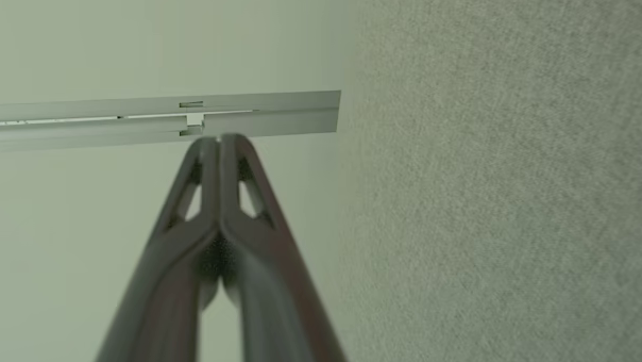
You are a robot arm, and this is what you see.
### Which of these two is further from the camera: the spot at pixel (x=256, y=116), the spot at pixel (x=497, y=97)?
The spot at pixel (x=256, y=116).

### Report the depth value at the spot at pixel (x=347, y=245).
About 43.8 cm.

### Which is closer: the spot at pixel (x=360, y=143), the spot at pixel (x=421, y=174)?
The spot at pixel (x=421, y=174).

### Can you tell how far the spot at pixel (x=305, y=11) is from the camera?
About 69.5 cm.

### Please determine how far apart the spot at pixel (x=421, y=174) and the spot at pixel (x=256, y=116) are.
About 50.0 cm.

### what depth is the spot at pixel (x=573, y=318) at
About 20.1 cm.

